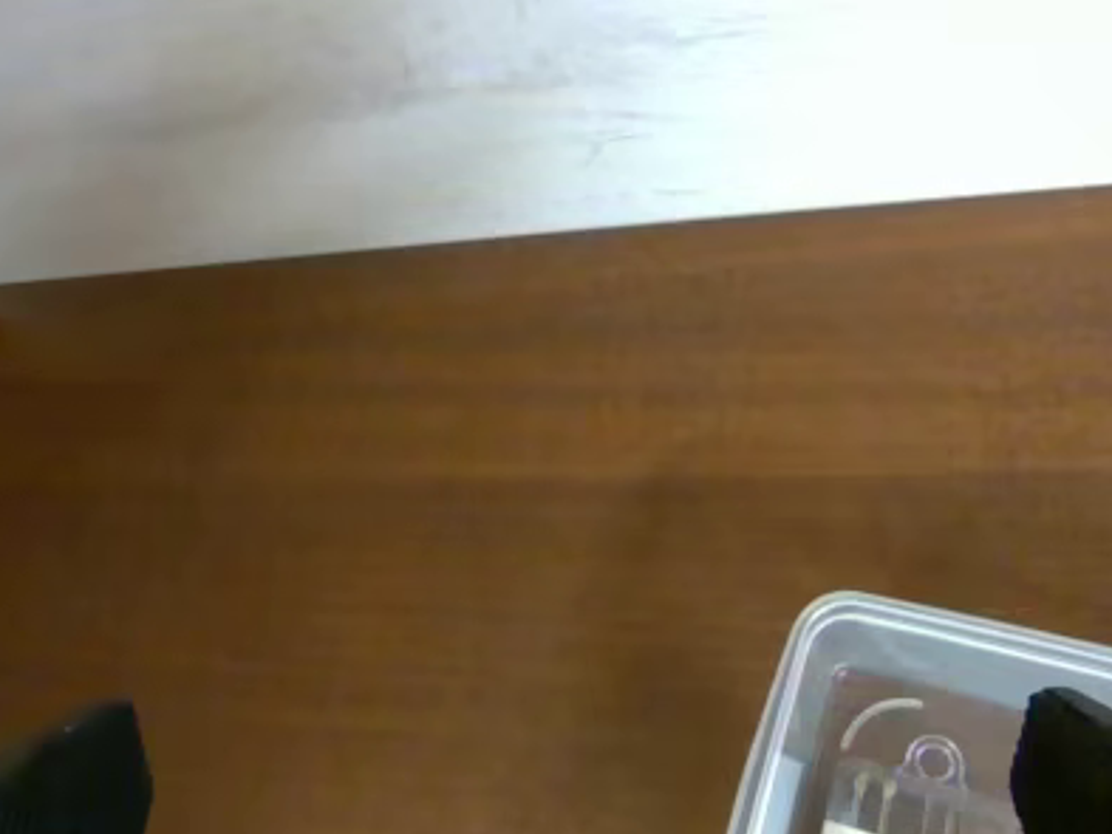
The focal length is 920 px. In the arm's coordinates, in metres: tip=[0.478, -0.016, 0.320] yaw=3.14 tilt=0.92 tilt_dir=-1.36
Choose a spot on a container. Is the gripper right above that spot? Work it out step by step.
Container: at (909, 679)
Where the gripper would land: (801, 820)
Offset right in the picture ~ 0.051 m
Offset up in the picture ~ 0.055 m
Picture right, in the arm's axes = (cos(yaw), sin(yaw)) = (cos(3.14), sin(3.14)) = (-1.000, 0.002)
Picture up, in the arm's axes = (-sin(yaw), cos(yaw)) = (-0.002, -1.000)
Move = offset right * picture right + offset up * picture up = 0.051 * (-1.000, 0.002) + 0.055 * (-0.002, -1.000) = (-0.051, -0.055) m
Goal = tip + move = (0.478, -0.016) + (-0.051, -0.055) = (0.427, -0.071) m
Length of the move = sqrt((-0.051)**2 + (-0.055)**2) = 0.075 m
Lined up (within 0.02 m)? 0.075 >= 0.02, so no
